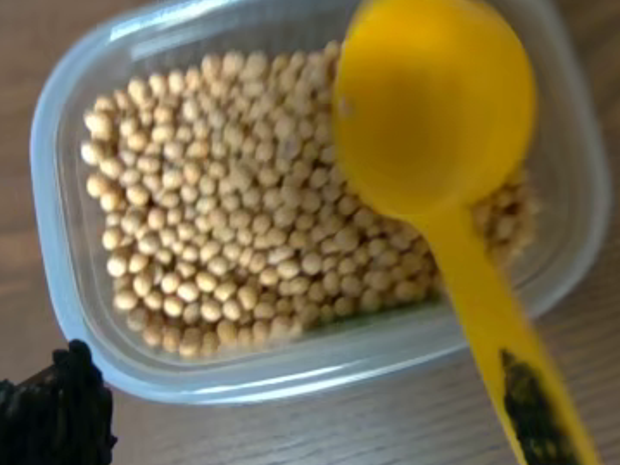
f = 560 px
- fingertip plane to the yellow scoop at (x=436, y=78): 9.0 cm
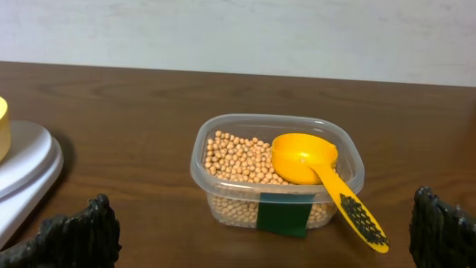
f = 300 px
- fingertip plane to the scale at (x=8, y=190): 14.3 cm
